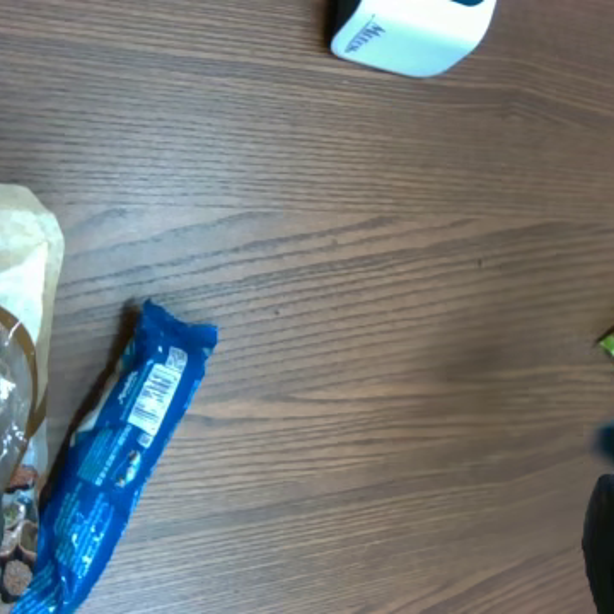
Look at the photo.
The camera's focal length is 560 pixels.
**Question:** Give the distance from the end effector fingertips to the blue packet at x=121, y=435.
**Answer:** 0.217 m

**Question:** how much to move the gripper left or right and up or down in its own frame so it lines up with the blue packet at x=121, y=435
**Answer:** 0.085 m to the left, 0.116 m down

